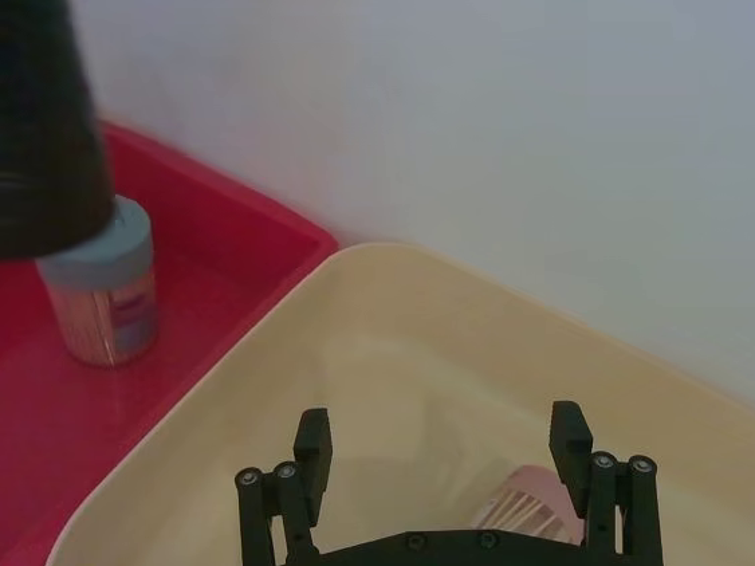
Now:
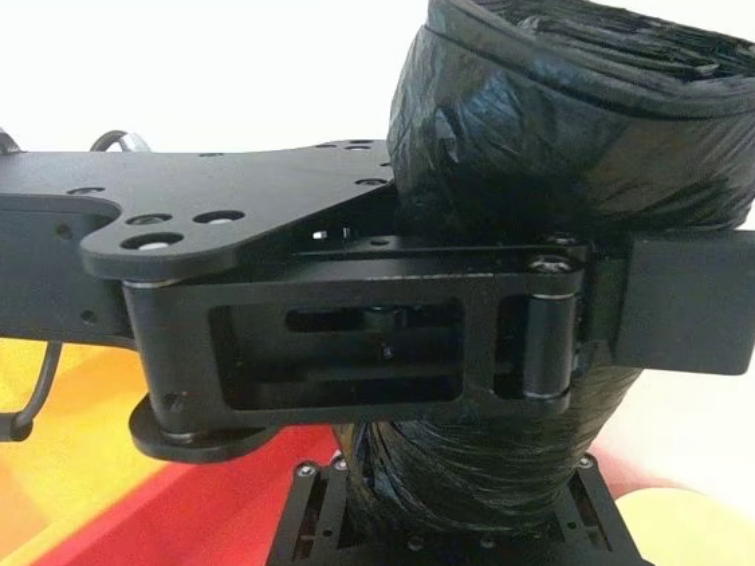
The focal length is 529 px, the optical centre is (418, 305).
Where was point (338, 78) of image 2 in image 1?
out of view
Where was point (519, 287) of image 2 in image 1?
moved
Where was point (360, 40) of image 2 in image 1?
out of view
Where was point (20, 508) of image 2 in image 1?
out of view
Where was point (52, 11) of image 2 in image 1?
out of view
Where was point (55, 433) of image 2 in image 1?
out of view
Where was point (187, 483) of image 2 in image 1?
out of view
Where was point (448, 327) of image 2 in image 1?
moved
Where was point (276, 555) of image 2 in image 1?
on the gripper
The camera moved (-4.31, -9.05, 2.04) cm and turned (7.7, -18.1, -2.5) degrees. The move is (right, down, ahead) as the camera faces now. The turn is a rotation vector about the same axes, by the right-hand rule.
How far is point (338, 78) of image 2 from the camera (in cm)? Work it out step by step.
Same point in image 1: out of view, so can't triangulate
Depth: about 27.8 cm
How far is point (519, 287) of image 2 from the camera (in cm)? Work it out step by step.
Same point in image 1: it moved, so can't triangulate
Depth: about 6.9 cm
